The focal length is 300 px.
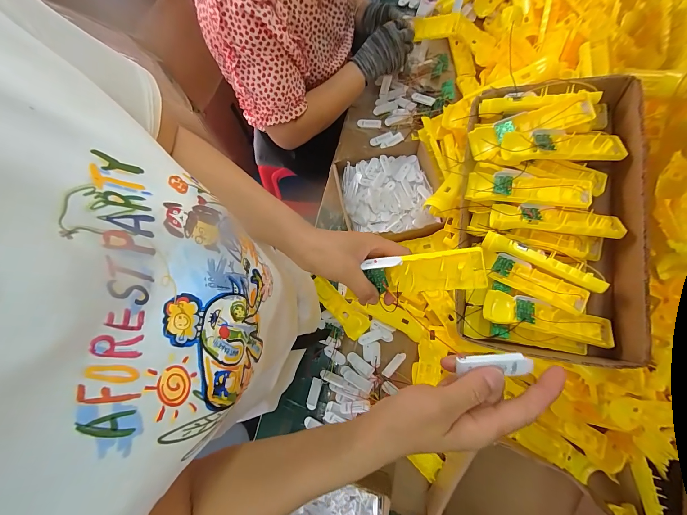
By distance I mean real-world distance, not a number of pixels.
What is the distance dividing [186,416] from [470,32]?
937 mm

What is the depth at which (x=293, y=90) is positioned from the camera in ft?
1.946

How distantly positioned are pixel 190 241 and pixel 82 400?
0.347ft

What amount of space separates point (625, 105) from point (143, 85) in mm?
634

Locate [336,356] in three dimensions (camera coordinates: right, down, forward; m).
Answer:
(-0.015, 0.200, 0.600)

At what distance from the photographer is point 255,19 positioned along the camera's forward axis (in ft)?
1.587

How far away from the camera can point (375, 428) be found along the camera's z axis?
0.241 meters

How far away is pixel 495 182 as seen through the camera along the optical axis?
17.99 inches

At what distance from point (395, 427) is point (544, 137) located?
0.447 metres

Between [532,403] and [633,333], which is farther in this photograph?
[633,333]

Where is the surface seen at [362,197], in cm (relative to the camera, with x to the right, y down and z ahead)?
(4.1, -12.7, 63.4)

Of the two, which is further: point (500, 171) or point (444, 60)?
point (444, 60)

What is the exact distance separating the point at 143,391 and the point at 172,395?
0.055ft

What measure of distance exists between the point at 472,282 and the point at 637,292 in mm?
276

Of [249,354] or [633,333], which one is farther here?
[633,333]

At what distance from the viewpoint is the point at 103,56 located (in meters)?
0.240

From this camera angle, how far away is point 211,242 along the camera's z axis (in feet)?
0.725

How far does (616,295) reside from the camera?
1.405 ft

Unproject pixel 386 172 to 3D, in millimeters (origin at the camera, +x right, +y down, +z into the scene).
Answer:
(93, -187, 654)

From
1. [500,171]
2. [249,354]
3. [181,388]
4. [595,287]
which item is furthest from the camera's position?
[500,171]

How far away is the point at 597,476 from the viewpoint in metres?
0.535

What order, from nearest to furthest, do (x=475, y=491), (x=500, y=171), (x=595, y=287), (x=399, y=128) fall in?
(x=595, y=287), (x=500, y=171), (x=475, y=491), (x=399, y=128)

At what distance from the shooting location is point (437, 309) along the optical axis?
0.565 meters
